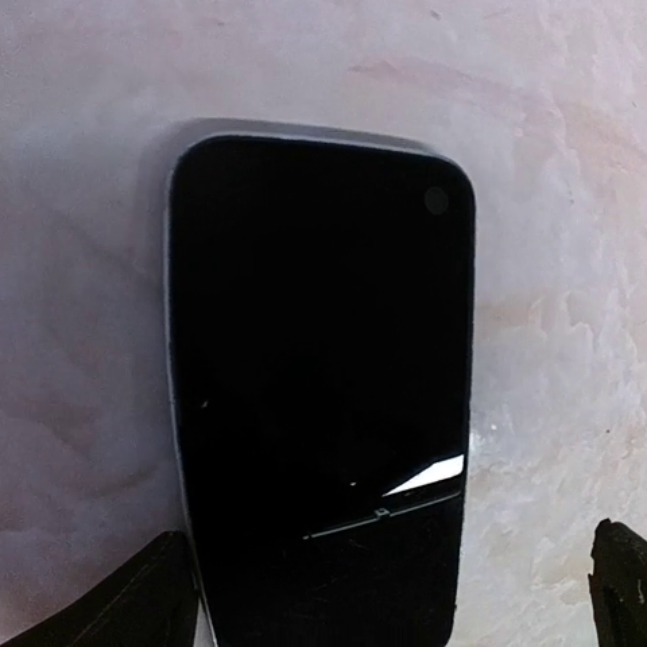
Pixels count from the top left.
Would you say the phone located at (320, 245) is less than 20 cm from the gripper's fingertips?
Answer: Yes
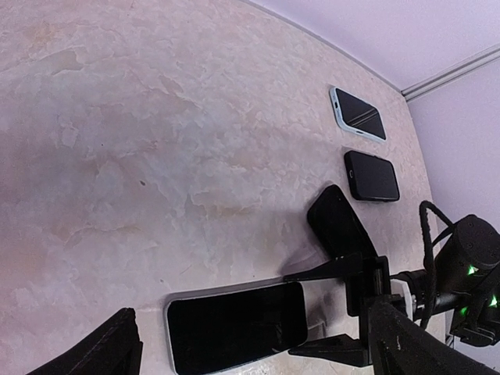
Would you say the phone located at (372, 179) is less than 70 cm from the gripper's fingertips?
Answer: Yes
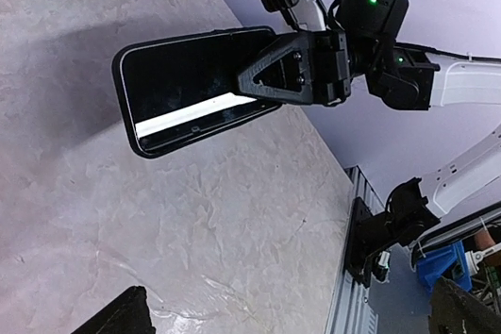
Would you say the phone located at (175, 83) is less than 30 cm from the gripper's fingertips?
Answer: Yes
